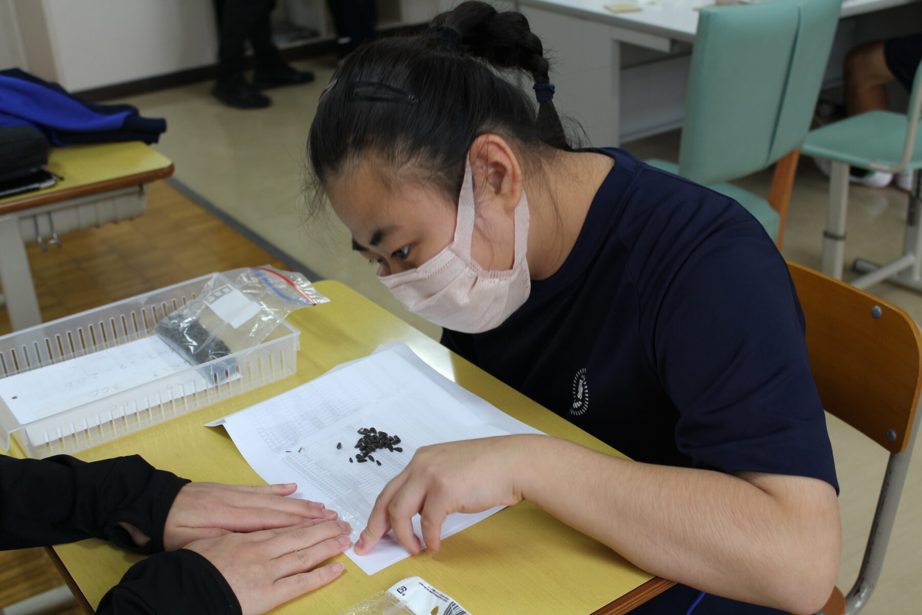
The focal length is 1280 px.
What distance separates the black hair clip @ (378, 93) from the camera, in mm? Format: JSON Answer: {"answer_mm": 1020}
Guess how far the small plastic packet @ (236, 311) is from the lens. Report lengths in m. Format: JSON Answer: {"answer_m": 1.262}
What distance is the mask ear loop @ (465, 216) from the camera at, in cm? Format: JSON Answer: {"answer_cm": 104.3}
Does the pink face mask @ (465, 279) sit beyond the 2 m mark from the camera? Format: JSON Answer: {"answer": false}
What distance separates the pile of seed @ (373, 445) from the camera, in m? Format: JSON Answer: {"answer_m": 1.100}
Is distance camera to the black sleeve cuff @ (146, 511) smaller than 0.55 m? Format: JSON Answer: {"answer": false}
